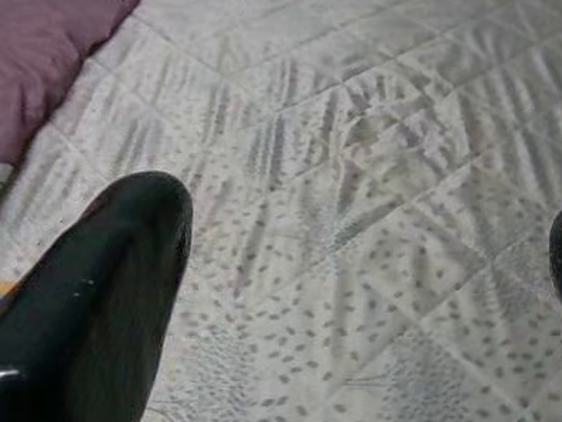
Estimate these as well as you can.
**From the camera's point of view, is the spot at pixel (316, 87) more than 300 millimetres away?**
Yes.

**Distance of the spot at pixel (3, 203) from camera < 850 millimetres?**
Yes.

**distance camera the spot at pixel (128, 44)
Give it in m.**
Looks like 0.744 metres.

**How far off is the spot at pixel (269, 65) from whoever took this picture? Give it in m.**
Around 0.707 metres.

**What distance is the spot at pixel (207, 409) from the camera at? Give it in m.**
Its depth is about 0.416 metres.

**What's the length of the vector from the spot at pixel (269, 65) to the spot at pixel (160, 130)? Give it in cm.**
Looks like 16.9 centimetres.

